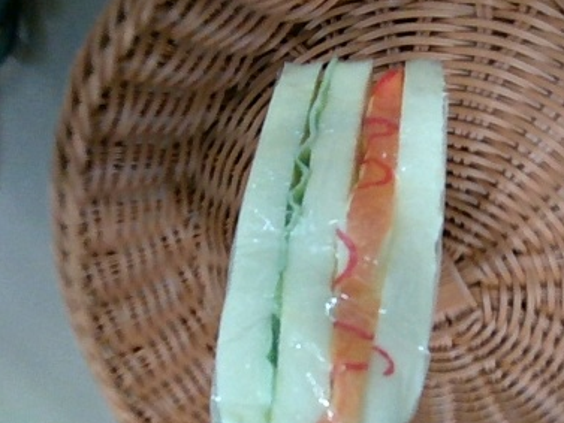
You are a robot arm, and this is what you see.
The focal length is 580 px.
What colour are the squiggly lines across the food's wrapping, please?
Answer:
Red or pinkish red
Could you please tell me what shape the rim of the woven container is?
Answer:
The rim of the woven container is curved and rounded.
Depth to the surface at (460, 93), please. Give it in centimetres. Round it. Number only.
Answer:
20
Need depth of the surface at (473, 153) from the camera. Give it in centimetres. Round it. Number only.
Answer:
20
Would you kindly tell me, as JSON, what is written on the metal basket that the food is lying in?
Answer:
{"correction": "The basket is not metal; it looks like woven wicker.", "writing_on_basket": null}
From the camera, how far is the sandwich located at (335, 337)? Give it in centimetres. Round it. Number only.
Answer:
13
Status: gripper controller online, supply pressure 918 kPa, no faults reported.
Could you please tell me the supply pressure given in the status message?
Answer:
The supply pressure is 918 kPa.
